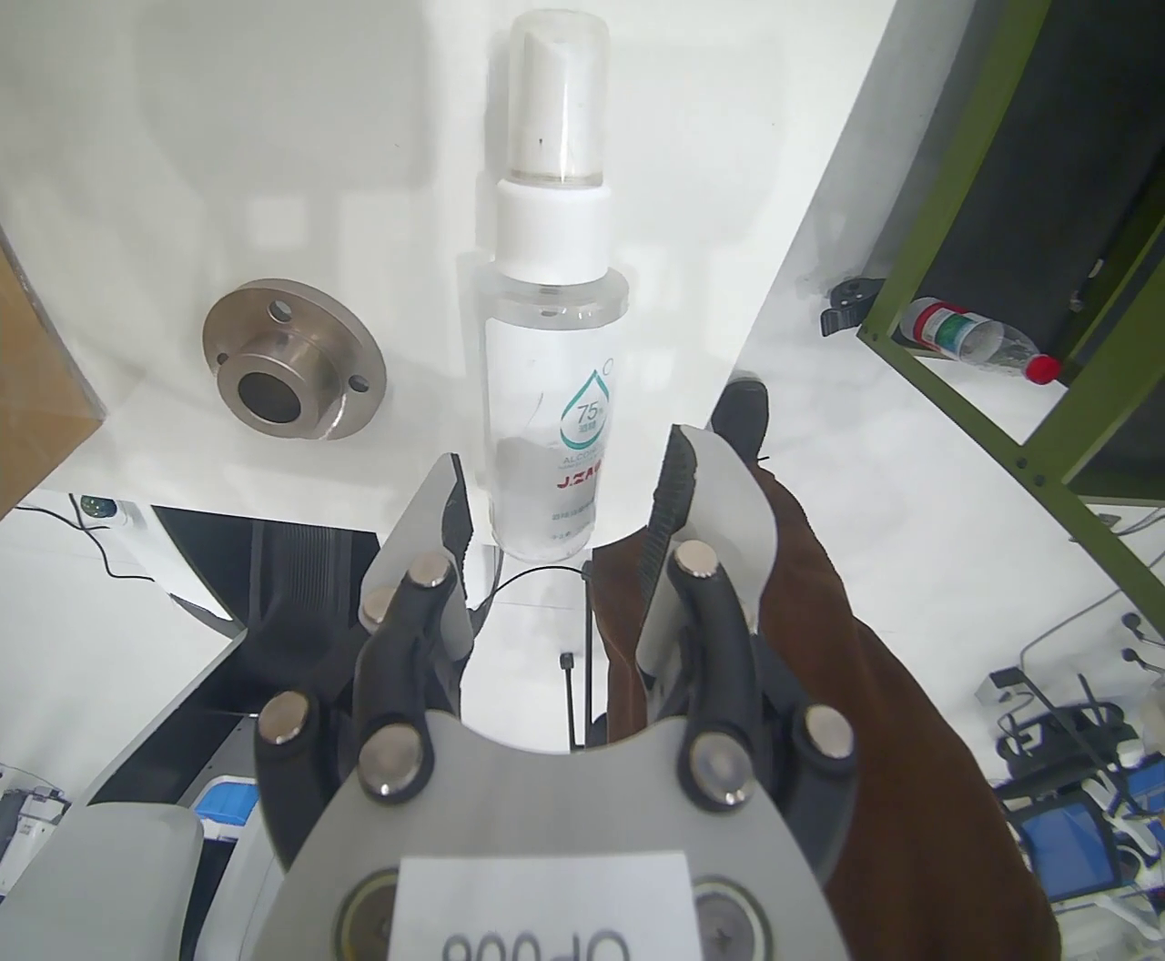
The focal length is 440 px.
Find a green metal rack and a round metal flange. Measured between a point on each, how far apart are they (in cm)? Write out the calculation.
Green metal rack: at (1003, 271), depth ≈ 56.9 cm
Round metal flange: at (291, 358), depth ≈ 12.5 cm
Offset in the image plane ≈ 76.9 cm
Depth offset = 56.9 - 12.5 = 44.4 cm
Straight-line distance = √(offset in the image plane² + depth offset²) = √(76.9² + 44.4²) = 88.8 cm
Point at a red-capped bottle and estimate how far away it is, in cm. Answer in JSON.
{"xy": [979, 343], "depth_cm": 54.5}
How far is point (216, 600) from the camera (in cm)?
68.2
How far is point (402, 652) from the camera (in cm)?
7.1
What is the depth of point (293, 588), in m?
0.68
